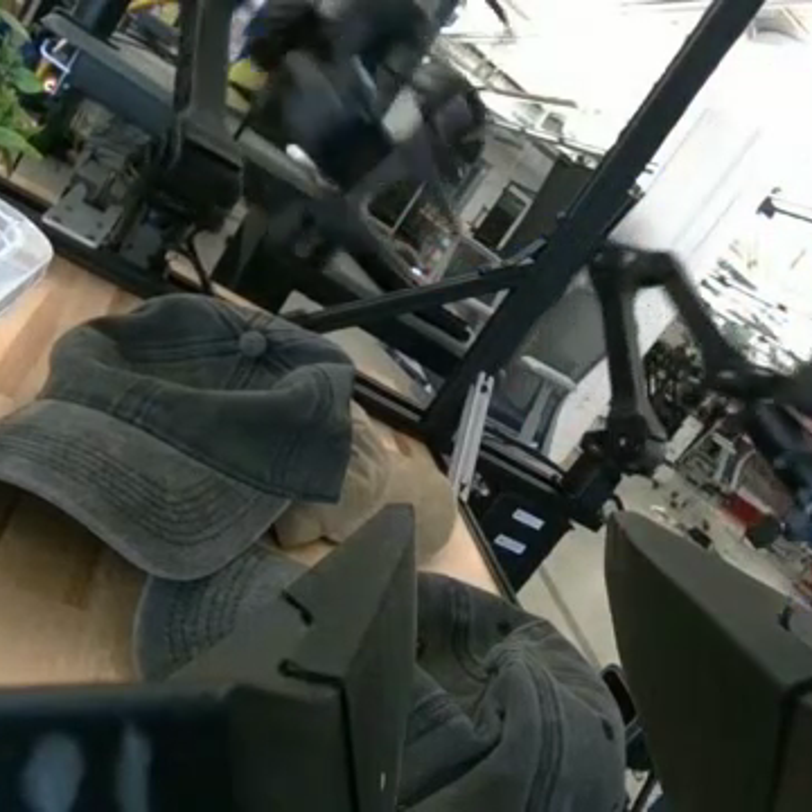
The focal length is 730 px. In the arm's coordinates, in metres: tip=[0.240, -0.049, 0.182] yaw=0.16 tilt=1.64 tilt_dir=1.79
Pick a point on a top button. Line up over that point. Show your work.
Top button: at (251, 341)
Where the gripper would land: below the image
Gap right in the image ≈ -0.089 m
Gap up in the image ≈ 0.270 m
Image right, in the arm's axes = (cos(yaw), sin(yaw)) = (cos(0.16), sin(0.16)) = (0.987, 0.159)
Image up, in the arm's axes = (-sin(yaw), cos(yaw)) = (-0.159, 0.987)
Move = gap right * image right + gap up * image up = -0.089 * (0.987, 0.159) + 0.270 * (-0.159, 0.987) = (-0.131, 0.252) m
Goal = tip + move = (0.240, -0.049) + (-0.131, 0.252) = (0.109, 0.203) m
Length of the move = sqrt((-0.131)^2 + 0.252^2) = 0.284 m
Lined up already (within 0.02 m)? 0.284 >= 0.02, so no
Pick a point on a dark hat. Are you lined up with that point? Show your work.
Dark hat: at (181, 431)
Where the gripper would land: below the image
Gap right in the image ≈ -0.088 m
Gap up in the image ≈ 0.222 m
Image right, in the arm's axes = (cos(yaw), sin(yaw)) = (cos(0.16), sin(0.16)) = (0.987, 0.159)
Image up, in the arm's axes = (-sin(yaw), cos(yaw)) = (-0.159, 0.987)
Move = gap right * image right + gap up * image up = -0.088 * (0.987, 0.159) + 0.222 * (-0.159, 0.987) = (-0.122, 0.205) m
Goal = tip + move = (0.240, -0.049) + (-0.122, 0.205) = (0.118, 0.156) m
Length of the move = sqrt((-0.122)^2 + 0.205^2) = 0.239 m
Lined up (within 0.02 m)? 0.239 >= 0.02, so no
